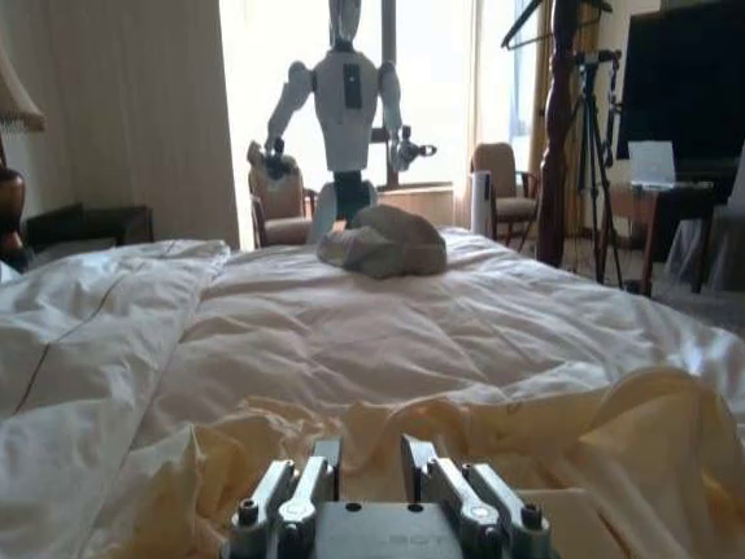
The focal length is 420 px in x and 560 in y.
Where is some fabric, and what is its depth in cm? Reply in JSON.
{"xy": [390, 243], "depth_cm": 129.1}
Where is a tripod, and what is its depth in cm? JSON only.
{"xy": [591, 116], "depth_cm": 258.0}
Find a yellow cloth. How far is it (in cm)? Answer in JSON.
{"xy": [643, 479], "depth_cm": 42.4}
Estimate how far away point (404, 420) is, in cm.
54.6
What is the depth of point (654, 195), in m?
3.071
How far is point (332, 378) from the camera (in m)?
0.736
